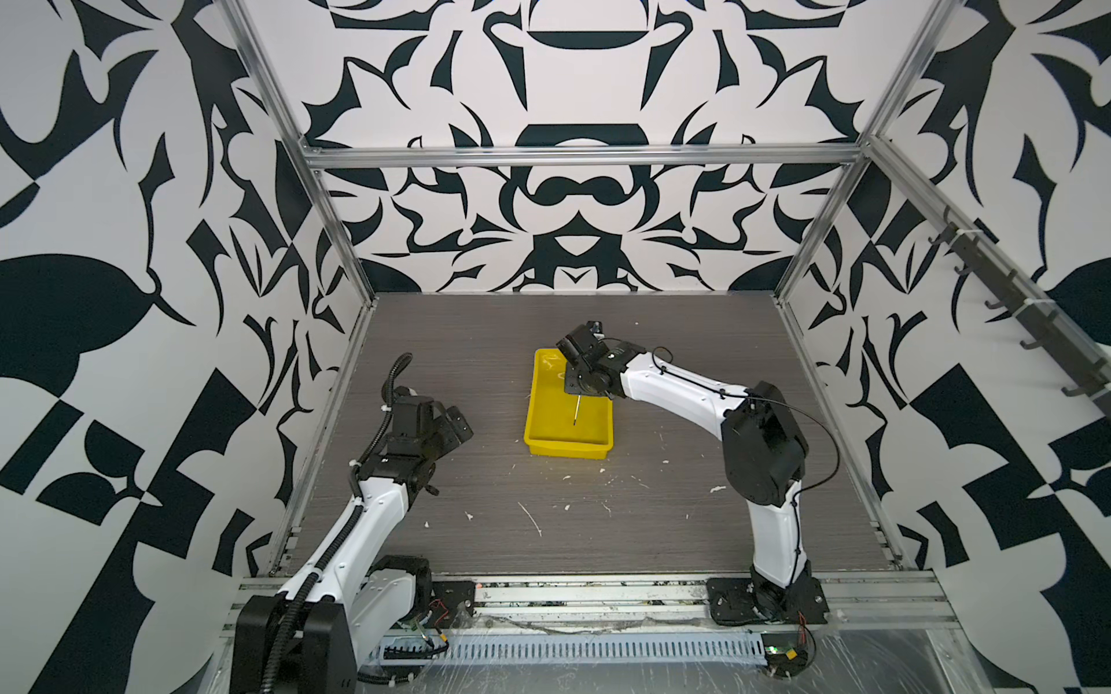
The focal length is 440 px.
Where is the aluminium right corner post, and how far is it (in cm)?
(844, 186), 99.6 cm
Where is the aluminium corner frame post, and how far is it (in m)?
(337, 232), 1.094 m
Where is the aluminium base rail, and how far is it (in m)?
(871, 600), 0.766 m
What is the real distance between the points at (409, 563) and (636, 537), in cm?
40.9
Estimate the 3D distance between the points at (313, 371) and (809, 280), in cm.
127.0
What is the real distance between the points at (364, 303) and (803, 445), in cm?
115.9
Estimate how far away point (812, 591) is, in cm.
76.1
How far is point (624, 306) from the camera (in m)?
1.26
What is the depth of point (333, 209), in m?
1.05
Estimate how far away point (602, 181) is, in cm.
102.4
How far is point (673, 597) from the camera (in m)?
0.77
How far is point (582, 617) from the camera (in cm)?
74.4
